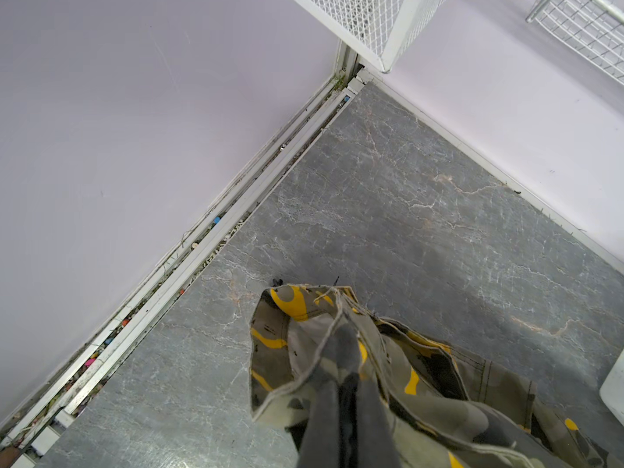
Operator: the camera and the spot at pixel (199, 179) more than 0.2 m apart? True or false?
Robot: true
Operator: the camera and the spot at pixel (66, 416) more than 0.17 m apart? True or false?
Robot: true
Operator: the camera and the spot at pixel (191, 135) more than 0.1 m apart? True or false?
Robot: true
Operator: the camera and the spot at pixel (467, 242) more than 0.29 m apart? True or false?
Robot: true
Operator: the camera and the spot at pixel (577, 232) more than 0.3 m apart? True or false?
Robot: true
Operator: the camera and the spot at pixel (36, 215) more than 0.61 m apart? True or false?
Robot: false
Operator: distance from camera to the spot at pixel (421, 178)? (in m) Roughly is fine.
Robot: ~0.48 m
